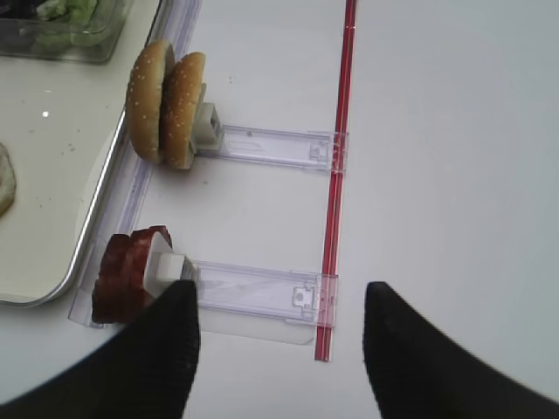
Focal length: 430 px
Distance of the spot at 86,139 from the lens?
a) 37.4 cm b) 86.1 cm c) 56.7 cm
a
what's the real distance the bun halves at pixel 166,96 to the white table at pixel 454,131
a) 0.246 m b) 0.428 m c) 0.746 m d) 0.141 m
a
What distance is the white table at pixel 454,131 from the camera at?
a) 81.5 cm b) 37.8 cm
b
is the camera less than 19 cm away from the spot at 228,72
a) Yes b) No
b
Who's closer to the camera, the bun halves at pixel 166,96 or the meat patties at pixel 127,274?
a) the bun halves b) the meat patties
b
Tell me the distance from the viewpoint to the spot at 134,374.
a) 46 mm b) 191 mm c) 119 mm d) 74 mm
d
